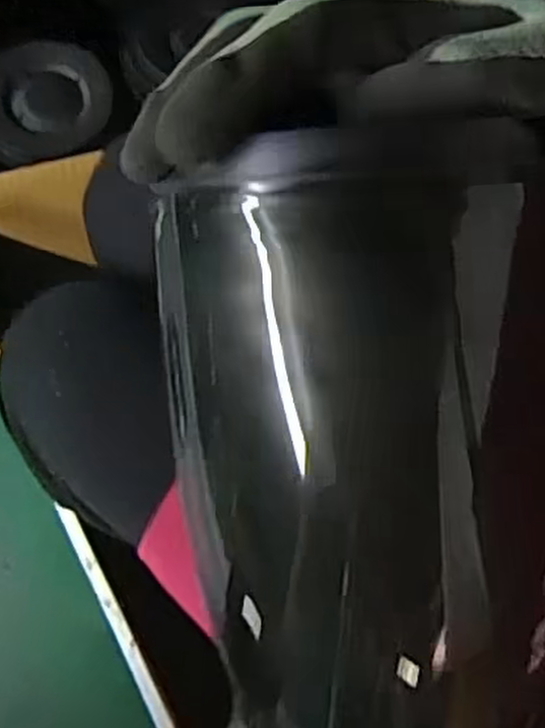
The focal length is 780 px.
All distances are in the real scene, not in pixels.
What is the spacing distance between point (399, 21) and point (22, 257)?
0.461 metres

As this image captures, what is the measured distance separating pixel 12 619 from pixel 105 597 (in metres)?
0.063

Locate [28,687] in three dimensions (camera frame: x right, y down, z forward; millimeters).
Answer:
(-152, 194, 517)

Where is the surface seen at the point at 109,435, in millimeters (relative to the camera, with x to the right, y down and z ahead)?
(-101, 40, 486)

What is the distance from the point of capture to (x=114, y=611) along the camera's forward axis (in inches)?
20.31

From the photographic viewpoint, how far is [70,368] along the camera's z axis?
0.488 metres

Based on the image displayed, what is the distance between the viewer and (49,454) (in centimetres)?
47.7

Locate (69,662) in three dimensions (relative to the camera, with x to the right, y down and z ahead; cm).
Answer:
(-13.0, 18.2, 52.8)

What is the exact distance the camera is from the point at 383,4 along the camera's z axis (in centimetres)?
21.4

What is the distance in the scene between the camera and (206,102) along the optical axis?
0.636 ft

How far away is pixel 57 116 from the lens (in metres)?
0.600

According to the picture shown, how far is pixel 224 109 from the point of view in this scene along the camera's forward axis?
0.639 feet

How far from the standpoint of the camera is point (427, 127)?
7.77 inches

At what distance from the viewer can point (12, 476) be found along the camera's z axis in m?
0.550
